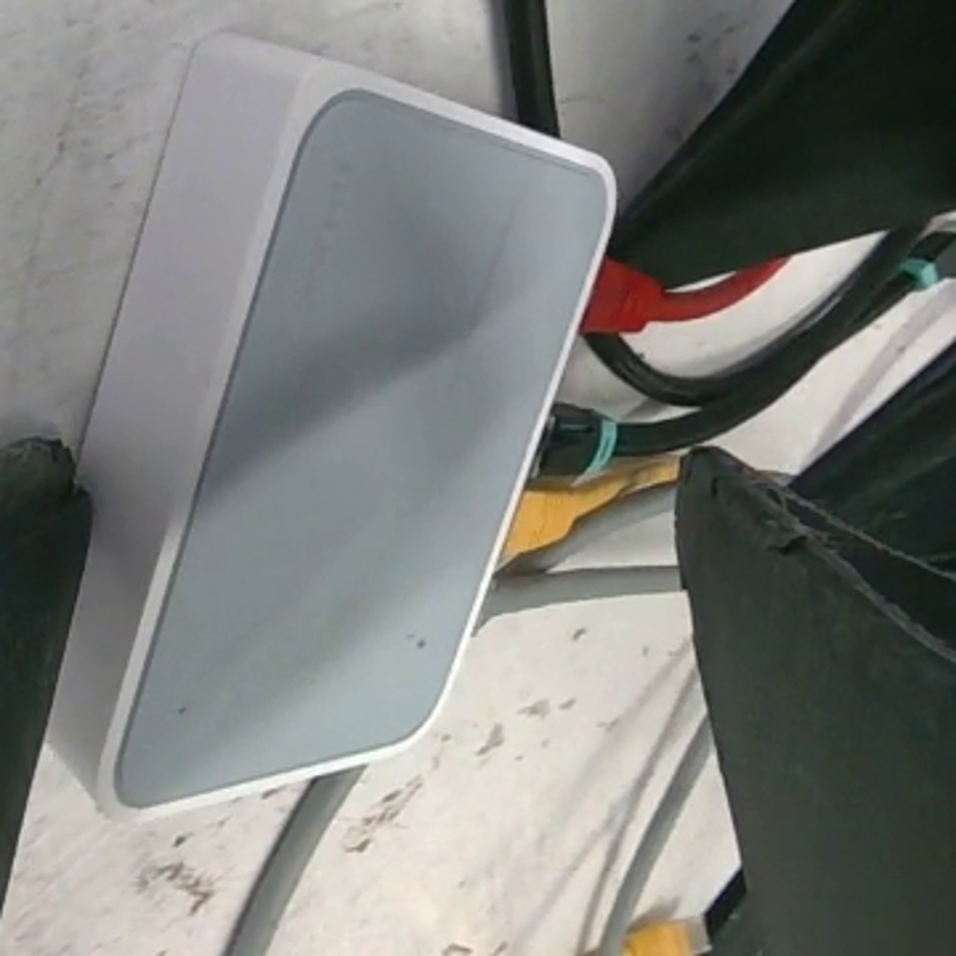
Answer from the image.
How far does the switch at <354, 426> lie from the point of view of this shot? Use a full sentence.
From the viewpoint of this photo, the switch at <354, 426> is 155 mm away.
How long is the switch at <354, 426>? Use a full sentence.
The physical length of the switch at <354, 426> comes to roughly 102 mm.
